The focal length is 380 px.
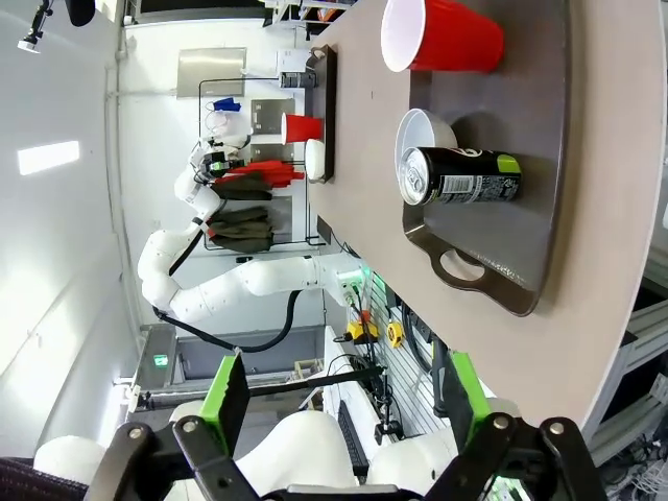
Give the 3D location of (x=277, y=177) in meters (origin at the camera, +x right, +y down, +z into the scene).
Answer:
(-0.674, -0.935, 4.311)

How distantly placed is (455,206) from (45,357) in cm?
298.6

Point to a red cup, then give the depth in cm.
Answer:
[444, 37], 30.0 cm

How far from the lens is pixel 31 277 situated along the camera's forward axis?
2093mm

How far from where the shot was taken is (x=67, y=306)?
2.598m

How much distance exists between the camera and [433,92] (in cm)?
48.1

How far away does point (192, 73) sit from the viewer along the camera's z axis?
363.5cm

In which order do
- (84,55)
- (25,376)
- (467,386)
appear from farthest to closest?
1. (84,55)
2. (25,376)
3. (467,386)

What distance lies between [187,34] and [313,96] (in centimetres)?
341.0

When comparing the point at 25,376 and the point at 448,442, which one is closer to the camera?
the point at 448,442

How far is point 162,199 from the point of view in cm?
404.7

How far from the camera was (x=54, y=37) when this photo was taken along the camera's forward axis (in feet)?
6.659

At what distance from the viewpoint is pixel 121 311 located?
380.1 centimetres

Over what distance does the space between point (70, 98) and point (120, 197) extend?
149.7 centimetres

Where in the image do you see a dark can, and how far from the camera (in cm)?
(459,175), 31.3 cm

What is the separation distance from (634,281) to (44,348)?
3.153 metres

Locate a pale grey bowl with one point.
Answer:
[423, 136]

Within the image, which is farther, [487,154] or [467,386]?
[487,154]

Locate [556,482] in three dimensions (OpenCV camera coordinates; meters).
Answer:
(0.056, 0.056, 0.071)

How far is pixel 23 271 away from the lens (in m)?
1.989
